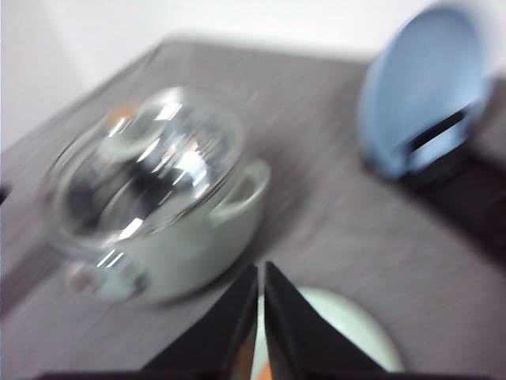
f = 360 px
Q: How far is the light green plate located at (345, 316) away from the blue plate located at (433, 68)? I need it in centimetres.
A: The distance separating the light green plate located at (345, 316) and the blue plate located at (433, 68) is roughly 32.5 cm.
